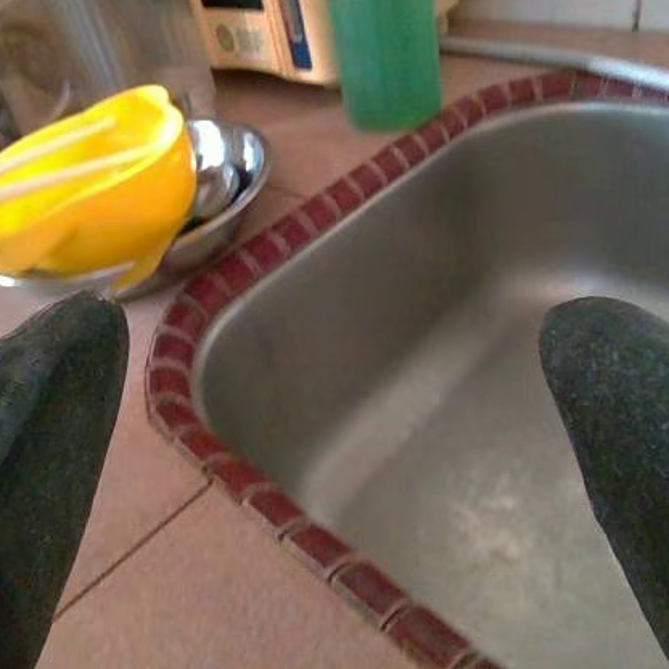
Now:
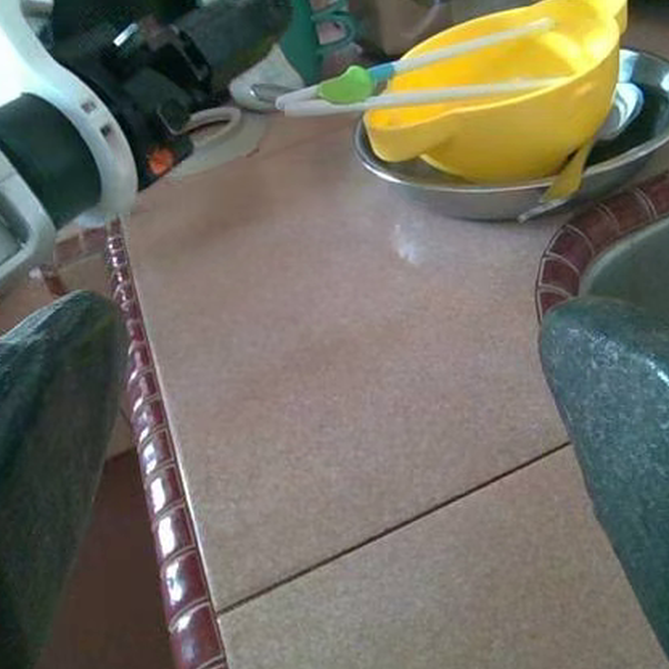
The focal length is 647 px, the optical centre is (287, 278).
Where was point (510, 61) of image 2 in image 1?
[117, 144]
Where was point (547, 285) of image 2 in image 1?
[158, 361]
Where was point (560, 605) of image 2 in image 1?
out of view
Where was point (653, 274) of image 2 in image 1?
[274, 325]
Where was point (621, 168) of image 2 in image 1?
[211, 235]
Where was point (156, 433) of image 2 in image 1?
out of view
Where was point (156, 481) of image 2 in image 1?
out of view
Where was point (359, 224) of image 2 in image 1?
out of view
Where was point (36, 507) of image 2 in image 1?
on the gripper
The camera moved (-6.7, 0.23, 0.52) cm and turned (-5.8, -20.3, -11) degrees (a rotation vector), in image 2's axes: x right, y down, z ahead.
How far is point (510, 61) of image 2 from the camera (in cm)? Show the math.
In image 1: (117, 144)
Lens distortion: small
Corrected for the turn = (117, 144) rotated by (5.8, 20.3, 11) degrees = (383, 69)
Shift in x = 383 − 510 = -127 px
Pixels from centre = 383 − 287 = 96 px
Depth = (focal length × move right − pixels from centre × move ahead) / shift = (647 × (-6.7) − 96 × 0.52) / (-127) = (-4334.9 − 49.92) / (-127) = -4384.82 / (-127) = 34.5 cm
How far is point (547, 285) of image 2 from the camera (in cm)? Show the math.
In image 1: (158, 361)
Lens distortion: small
Corrected for the turn = (158, 361) rotated by (5.8, 20.3, 11) degrees = (382, 291)
Shift in x = 382 − 547 = -165 px
Pixels from centre = 382 − 287 = 95 px
Depth = (focal length × move right − pixels from centre × move ahead) / shift = (647 × (-6.7) − 95 × 0.52) / (-165) = (-4334.9 − 49.4) / (-165) = -4384.3 / (-165) = 26.6 cm
